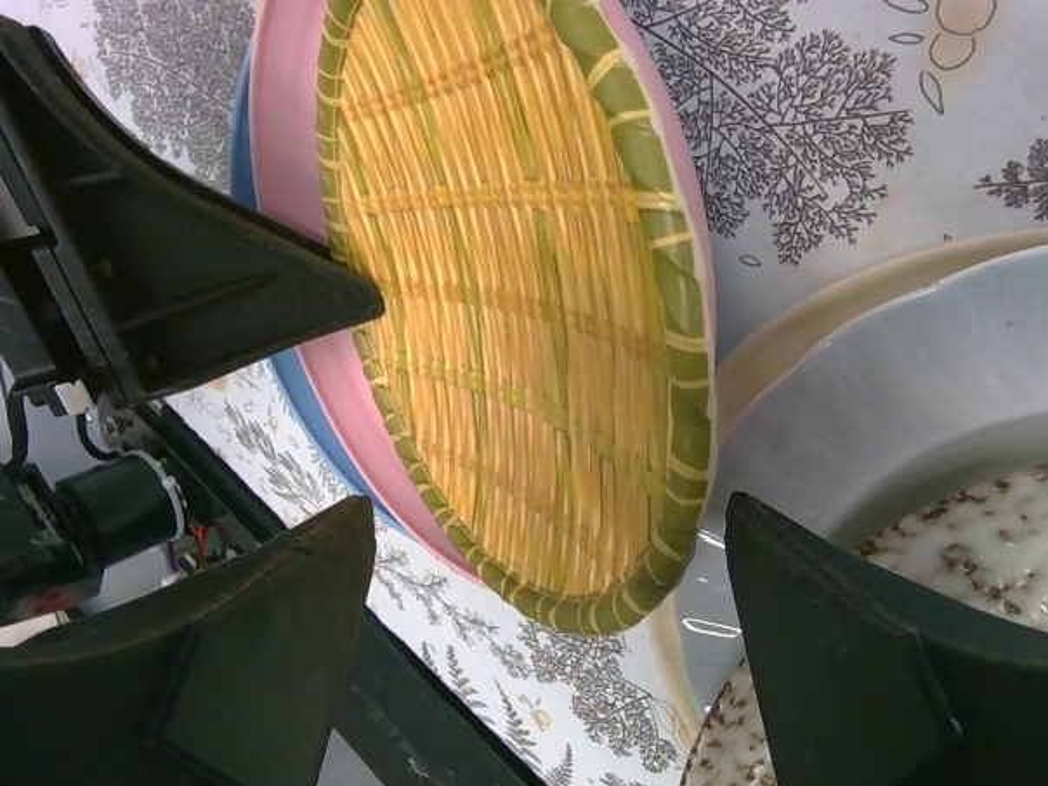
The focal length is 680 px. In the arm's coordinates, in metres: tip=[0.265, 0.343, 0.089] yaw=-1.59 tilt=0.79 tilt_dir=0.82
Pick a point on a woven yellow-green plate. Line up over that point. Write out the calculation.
Woven yellow-green plate: pixel (498, 172)
Where the gripper would land: (604, 476)
Offset right in the picture ≈ -0.039 m
Offset up in the picture ≈ 0.069 m
Picture right, in the arm's axes = (cos(yaw), sin(yaw)) = (cos(-1.59), sin(-1.59)) = (-0.019, -1.000)
Picture up, in the arm's axes = (-sin(yaw), cos(yaw)) = (1.000, -0.019)
Move = offset right · picture right + offset up · picture up = -0.039 · (-0.019, -1.000) + 0.069 · (1.000, -0.019) = (0.070, 0.038) m
New position = tip + move = (0.265, 0.343) + (0.070, 0.038) = (0.335, 0.381) m
Distance to move = √(0.070² + 0.038²) = 0.080 m
Already lined up (within 0.02 m)? 0.080 ≥ 0.02, so no
